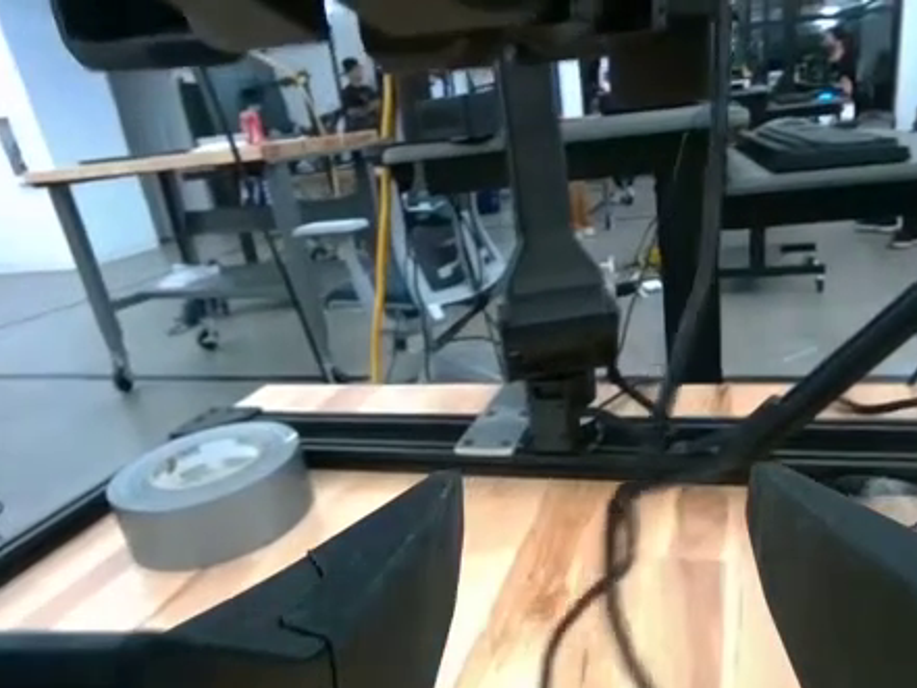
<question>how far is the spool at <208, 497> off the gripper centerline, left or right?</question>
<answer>Close to 0.249 m left.</answer>
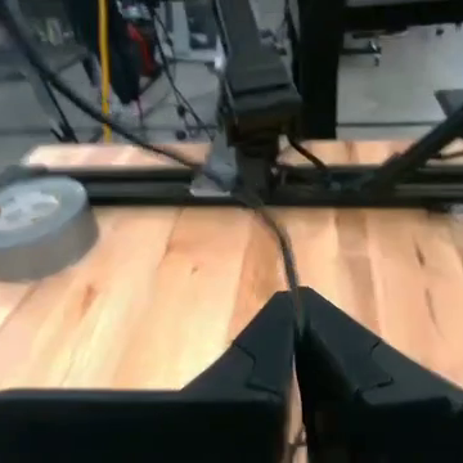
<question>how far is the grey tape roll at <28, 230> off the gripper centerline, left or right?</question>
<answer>Close to 0.251 m left.</answer>
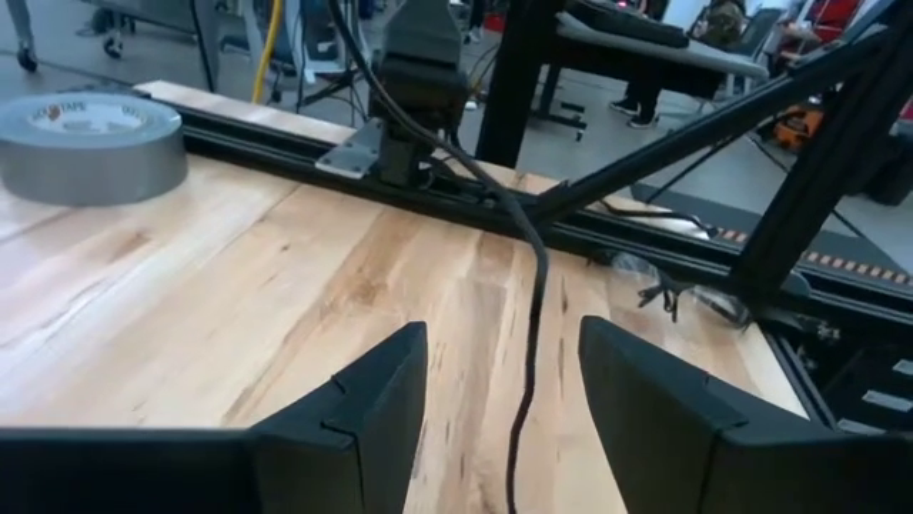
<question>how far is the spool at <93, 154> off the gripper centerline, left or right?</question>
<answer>Close to 0.295 m left.</answer>
